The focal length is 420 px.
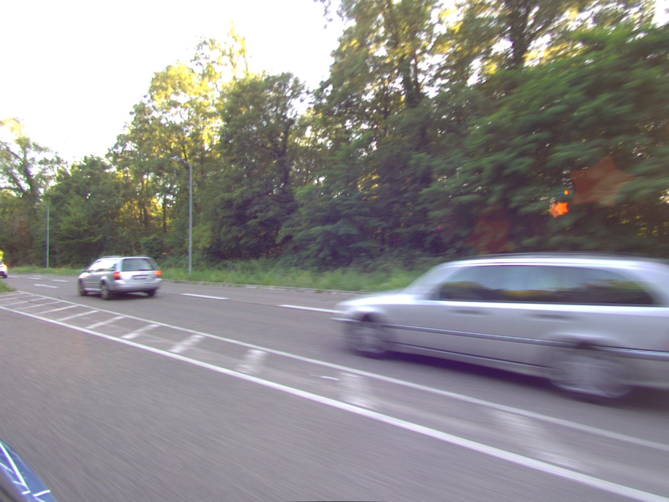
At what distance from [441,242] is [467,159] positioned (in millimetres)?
4652

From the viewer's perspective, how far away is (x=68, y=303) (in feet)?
44.5

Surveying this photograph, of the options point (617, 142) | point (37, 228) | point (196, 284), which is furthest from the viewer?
point (37, 228)

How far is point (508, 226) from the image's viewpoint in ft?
58.7

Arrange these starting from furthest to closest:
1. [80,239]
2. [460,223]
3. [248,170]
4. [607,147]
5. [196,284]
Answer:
[80,239] → [248,170] → [196,284] → [460,223] → [607,147]

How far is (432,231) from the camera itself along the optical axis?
21317mm

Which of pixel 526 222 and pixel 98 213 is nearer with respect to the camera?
pixel 526 222

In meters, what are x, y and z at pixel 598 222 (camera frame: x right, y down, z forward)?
(9.58, -1.00, 15.02)

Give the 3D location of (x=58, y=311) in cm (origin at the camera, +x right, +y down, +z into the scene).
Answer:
(-753, 161, 1147)

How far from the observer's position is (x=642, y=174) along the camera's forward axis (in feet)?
43.6

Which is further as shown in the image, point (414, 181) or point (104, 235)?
point (104, 235)

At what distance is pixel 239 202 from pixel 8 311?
17.7m

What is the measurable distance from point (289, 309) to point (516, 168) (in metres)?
9.66

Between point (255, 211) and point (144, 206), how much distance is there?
122ft

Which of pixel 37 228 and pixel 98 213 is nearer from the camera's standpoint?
pixel 98 213

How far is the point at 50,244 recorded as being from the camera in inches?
1860

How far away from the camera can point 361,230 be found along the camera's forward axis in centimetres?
2496

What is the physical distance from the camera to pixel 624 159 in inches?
586

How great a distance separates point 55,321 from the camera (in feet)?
31.6

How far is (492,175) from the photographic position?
52.8 ft

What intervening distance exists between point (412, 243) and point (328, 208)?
5440mm

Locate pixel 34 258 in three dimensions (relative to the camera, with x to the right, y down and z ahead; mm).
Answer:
(-43130, 1081, 60444)

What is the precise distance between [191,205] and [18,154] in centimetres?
3943
